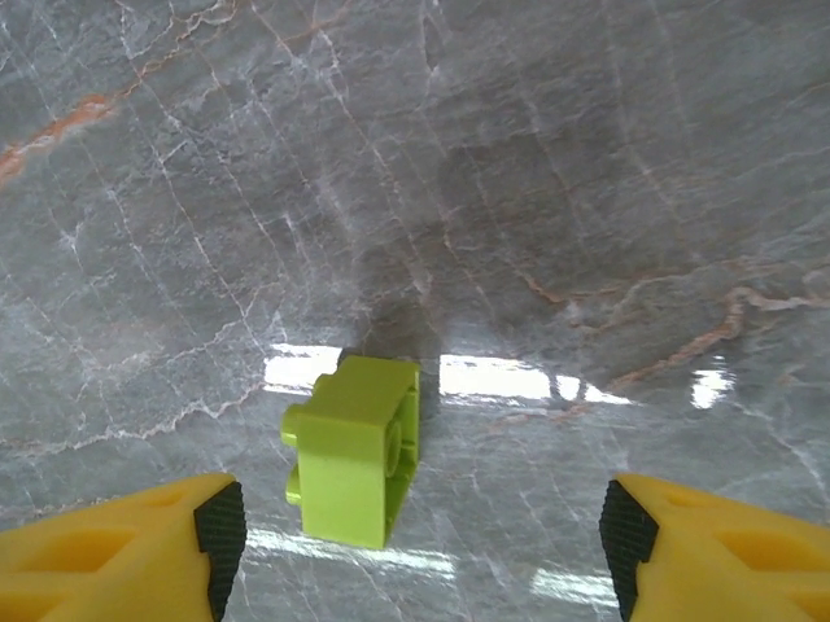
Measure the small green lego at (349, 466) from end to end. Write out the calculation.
Real span ≈ 4.3 cm
Endpoints: (348, 543), (351, 356)
Apparent span = sqrt((351 - 348)^2 + (543 - 356)^2) = 187 px
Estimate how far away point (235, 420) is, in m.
0.147
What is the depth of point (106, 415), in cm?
15.8
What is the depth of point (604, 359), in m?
0.116
